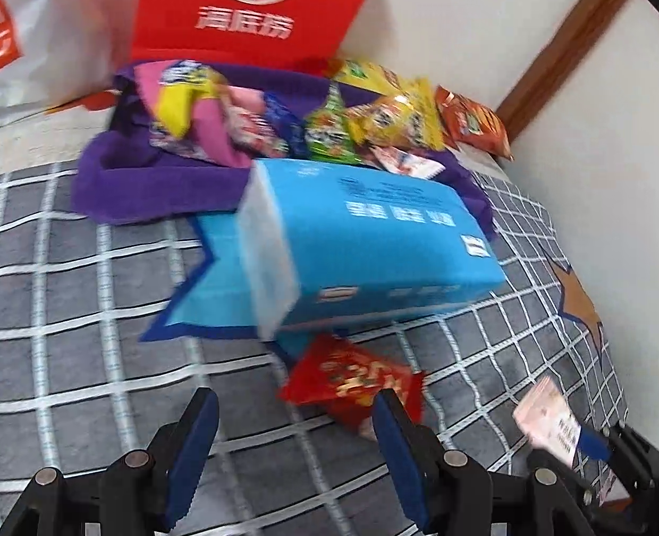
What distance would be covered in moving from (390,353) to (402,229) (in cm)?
7.6

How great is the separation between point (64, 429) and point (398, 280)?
6.83 inches

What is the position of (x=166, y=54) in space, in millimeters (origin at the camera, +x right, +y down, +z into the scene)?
(-158, -231, 257)

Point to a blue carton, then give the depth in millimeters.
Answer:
(365,245), 153 millimeters

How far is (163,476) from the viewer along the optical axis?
0.059 m

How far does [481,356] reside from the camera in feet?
0.742

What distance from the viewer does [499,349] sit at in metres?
0.240

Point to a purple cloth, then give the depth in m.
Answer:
[126,192], 0.154 m

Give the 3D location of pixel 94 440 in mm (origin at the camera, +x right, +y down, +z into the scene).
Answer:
(-103, 73, 102)

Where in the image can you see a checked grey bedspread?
(9, 341)

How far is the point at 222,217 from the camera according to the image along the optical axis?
0.658 feet

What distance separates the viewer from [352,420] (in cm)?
15.1

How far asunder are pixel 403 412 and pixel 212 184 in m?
0.155

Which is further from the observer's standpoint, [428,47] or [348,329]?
[428,47]

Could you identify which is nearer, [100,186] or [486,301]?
[100,186]

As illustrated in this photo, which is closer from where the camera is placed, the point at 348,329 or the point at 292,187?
the point at 292,187

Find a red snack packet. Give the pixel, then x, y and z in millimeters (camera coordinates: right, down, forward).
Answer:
(352, 381), at (12, 54, 150)

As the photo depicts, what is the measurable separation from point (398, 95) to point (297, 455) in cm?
27.1

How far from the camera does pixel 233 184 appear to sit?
0.605ft

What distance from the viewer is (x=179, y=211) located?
7.01 inches

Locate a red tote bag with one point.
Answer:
(254, 1)

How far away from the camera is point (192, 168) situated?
6.65 inches
